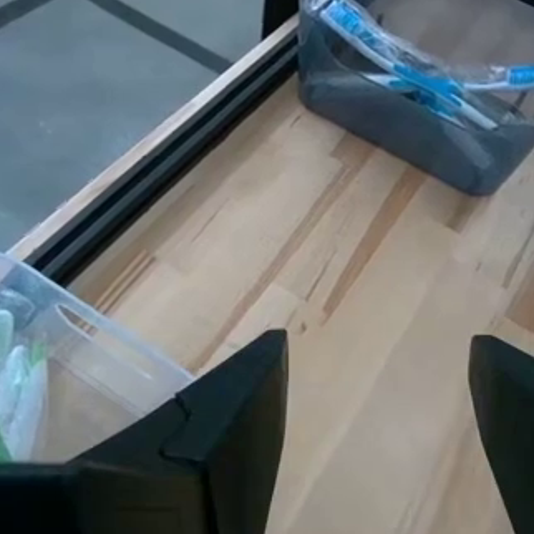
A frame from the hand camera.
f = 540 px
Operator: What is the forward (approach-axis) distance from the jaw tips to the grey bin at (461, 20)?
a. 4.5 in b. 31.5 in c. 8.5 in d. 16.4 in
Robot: d
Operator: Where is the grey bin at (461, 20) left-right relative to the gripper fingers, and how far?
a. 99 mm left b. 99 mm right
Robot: b
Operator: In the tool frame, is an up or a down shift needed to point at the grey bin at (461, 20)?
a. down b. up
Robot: b
